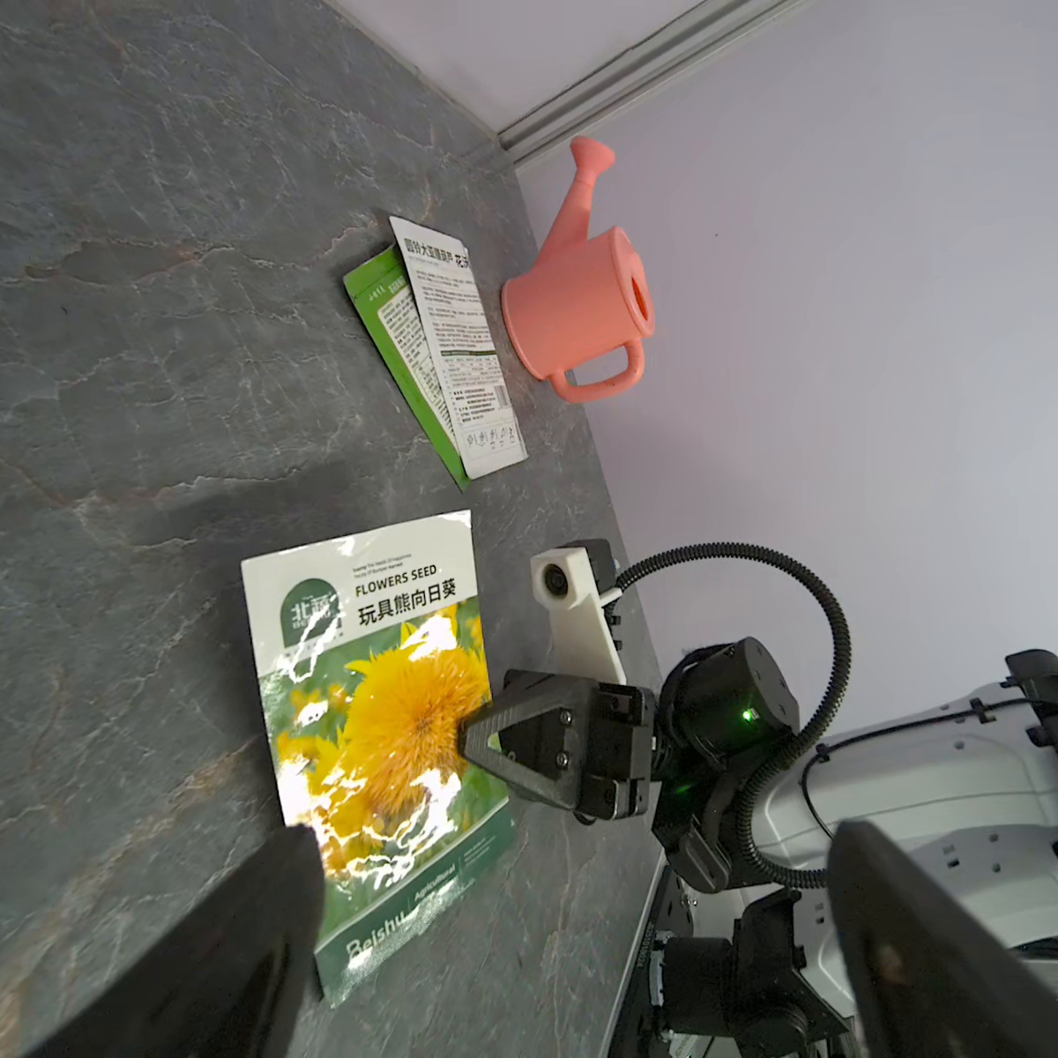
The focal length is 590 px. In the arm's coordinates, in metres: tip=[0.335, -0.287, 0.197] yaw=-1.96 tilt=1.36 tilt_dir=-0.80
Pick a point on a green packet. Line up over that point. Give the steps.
Green packet: at (376, 284)
Spot straight below the gripper: (1, 919)
Gap right in the picture ~ 0.040 m
Gap up in the picture ~ 0.325 m
Picture right, in the arm's axes = (cos(yaw), sin(yaw)) = (cos(-1.96), sin(-1.96)) = (-0.379, -0.925)
Picture up, in the arm's axes = (-sin(yaw), cos(yaw)) = (0.925, -0.379)
Move = gap right * picture right + gap up * picture up = 0.040 * (-0.379, -0.925) + 0.325 * (0.925, -0.379) = (0.285, -0.160) m
Goal = tip + move = (0.335, -0.287) + (0.285, -0.160) = (0.620, -0.447) m
Length of the move = sqrt(0.285**2 + (-0.160)**2) = 0.327 m
Lined up before moving (within 0.02 m)? 0.327 >= 0.02, so no
